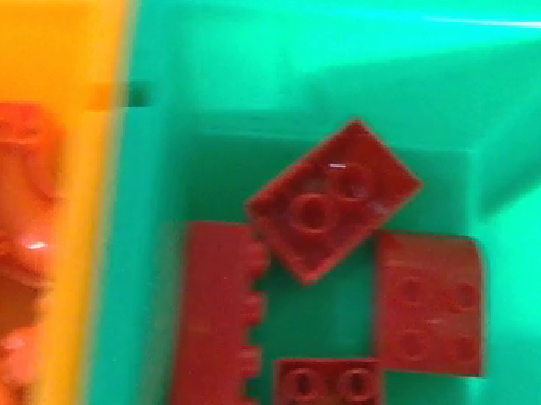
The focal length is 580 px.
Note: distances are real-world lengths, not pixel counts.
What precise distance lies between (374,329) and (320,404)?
3.5 centimetres

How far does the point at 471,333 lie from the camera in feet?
0.585

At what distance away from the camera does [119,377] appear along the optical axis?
0.116m

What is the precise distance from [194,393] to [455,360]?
0.260 ft

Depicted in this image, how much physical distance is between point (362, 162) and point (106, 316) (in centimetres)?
10.2

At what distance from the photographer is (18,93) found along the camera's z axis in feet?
0.610

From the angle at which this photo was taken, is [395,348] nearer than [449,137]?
Yes

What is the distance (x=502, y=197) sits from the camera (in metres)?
0.186

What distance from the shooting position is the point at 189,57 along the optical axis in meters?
0.161

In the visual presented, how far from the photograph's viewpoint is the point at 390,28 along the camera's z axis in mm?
146

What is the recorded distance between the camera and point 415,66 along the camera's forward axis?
162 millimetres

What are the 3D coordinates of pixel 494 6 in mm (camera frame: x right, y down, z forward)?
(52, -46, 143)

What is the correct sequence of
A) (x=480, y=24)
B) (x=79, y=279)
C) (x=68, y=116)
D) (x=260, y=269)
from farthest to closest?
(x=68, y=116) → (x=260, y=269) → (x=480, y=24) → (x=79, y=279)

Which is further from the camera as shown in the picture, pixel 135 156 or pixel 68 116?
pixel 68 116

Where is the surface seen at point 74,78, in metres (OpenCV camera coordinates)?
(-0.060, -0.038, 0.174)

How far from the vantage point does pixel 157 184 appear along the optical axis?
129 millimetres

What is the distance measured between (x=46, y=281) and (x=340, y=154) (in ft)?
0.343

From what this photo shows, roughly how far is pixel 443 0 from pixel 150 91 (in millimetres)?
72

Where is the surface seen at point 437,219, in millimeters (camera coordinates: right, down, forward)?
(58, 6, 206)

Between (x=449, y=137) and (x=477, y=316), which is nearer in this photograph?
(x=477, y=316)

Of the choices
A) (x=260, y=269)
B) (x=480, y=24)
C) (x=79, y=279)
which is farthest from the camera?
(x=260, y=269)

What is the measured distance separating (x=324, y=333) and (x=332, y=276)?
0.020 m

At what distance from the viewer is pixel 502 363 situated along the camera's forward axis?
0.565 feet
